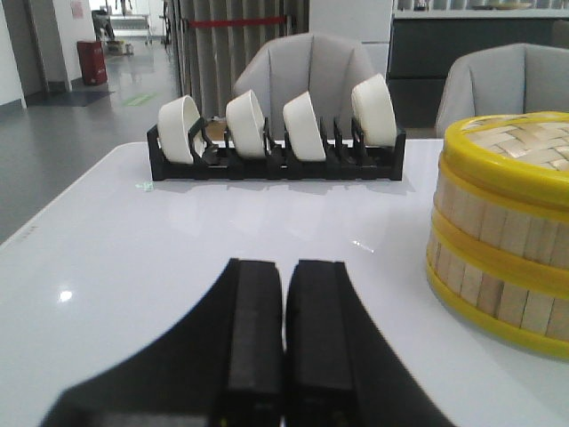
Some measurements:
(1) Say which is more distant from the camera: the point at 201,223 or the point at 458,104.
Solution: point at 458,104
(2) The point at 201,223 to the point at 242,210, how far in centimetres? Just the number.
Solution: 6.4
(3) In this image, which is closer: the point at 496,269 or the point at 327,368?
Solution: point at 327,368
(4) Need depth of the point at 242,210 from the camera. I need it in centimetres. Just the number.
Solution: 60.7
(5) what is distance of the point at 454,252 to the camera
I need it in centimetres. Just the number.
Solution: 38.9
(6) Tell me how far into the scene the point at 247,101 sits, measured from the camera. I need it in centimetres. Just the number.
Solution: 70.0
